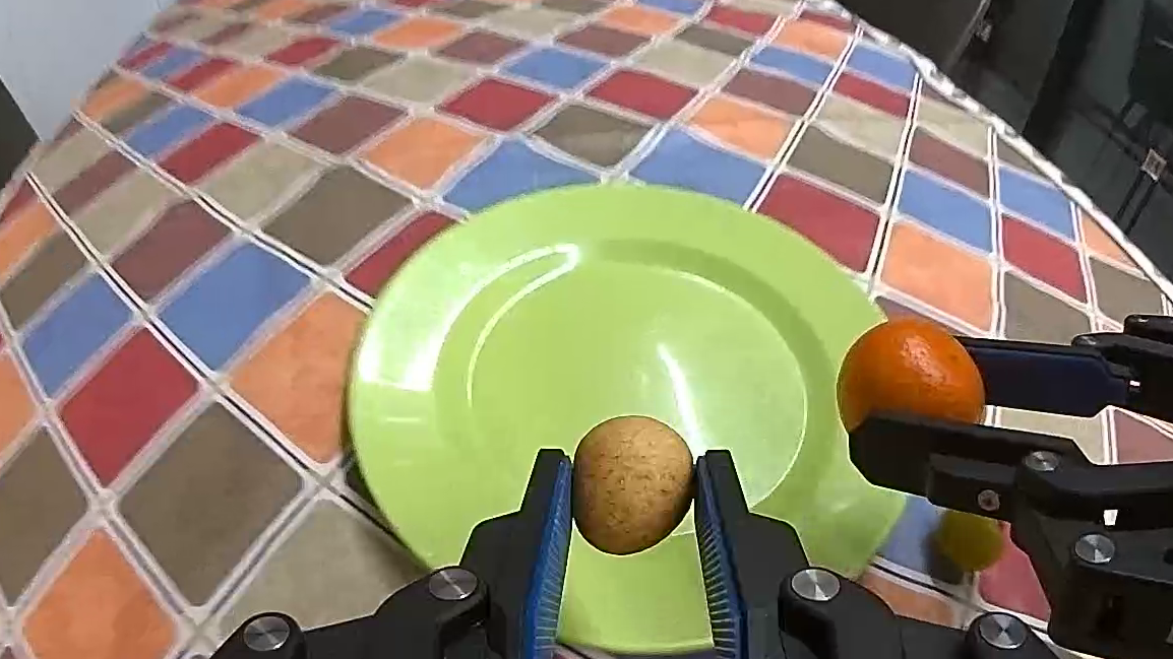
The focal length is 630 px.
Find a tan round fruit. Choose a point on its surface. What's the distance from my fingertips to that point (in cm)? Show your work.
Where the fingertips would meet: pixel (632, 472), depth ≈ 13.1 cm
Tan round fruit: pixel (630, 469), depth ≈ 11.3 cm
Ahead = object depth - fingertip depth = 11.3 - 13.1 = -1.8 cm
Right of the fingertips ≈ 0.0 cm
Down from the fingertips ≈ -0.5 cm
Straight-line distance = √(ahead² + right² + down²) = √((-1.8)² + 0.0² + (-0.5)²) = 1.9 cm
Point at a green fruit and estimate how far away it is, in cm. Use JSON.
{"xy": [970, 538], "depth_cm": 18.6}
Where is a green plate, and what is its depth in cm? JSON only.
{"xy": [568, 309], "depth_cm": 26.7}
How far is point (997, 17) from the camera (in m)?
1.337
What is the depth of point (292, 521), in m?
0.189
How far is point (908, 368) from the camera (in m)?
0.133
